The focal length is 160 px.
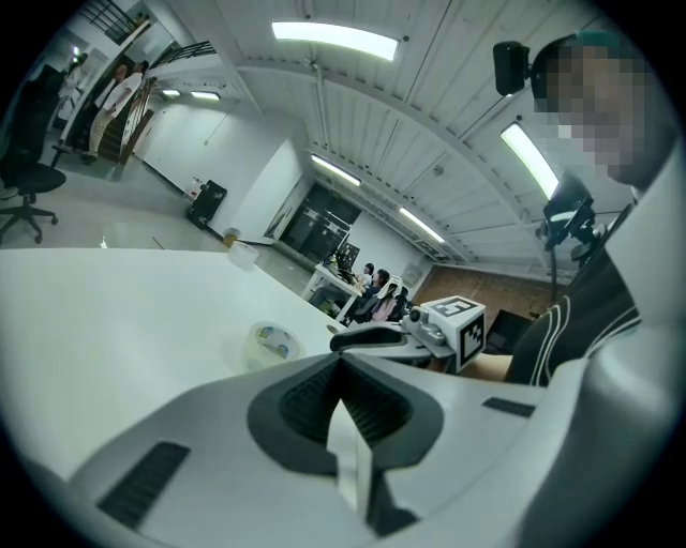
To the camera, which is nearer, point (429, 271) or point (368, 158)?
point (368, 158)

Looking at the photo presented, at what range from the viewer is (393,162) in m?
2.184

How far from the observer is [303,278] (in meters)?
3.415

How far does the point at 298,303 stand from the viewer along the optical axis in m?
0.542

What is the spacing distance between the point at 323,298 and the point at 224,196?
2432 millimetres

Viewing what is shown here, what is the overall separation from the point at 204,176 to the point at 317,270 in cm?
300.9

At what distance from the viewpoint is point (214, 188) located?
2.176 metres

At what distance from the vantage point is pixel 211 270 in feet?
1.186

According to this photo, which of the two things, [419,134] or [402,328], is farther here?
[419,134]

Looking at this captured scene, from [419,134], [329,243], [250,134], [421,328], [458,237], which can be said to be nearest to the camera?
[421,328]

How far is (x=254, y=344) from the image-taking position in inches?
8.31

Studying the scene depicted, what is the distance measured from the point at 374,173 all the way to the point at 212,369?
3.476m

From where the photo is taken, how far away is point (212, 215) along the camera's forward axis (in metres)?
2.276

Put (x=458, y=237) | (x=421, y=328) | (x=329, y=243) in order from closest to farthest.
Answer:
(x=421, y=328) < (x=458, y=237) < (x=329, y=243)

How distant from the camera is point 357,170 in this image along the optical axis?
9.490 feet

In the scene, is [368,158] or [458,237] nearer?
[368,158]

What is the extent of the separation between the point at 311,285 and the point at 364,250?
106.24 inches

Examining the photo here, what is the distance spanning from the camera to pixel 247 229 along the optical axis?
113.17 inches

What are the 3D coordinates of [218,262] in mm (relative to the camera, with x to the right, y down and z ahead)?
(-374, -34, 417)

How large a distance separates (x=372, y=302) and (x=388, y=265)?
7.996 feet

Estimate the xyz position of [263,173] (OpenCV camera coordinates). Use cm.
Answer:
(-133.0, -169.2, 230.7)

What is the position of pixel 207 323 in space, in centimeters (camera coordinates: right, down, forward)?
(-22.9, 8.5, 22.2)

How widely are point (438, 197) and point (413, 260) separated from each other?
6.725ft
